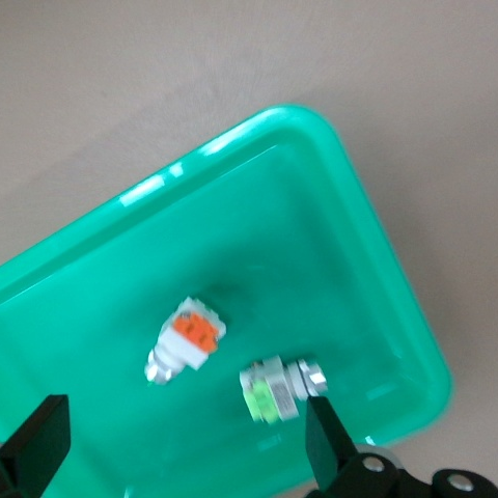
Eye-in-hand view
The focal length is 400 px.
Please state the horizontal and vertical adjustment that aligns the gripper's axis with the green tray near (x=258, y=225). 4.2 cm to the right, 7.1 cm up
Distance from the jaw tips to the green tray along the approach axis? 13.5 cm
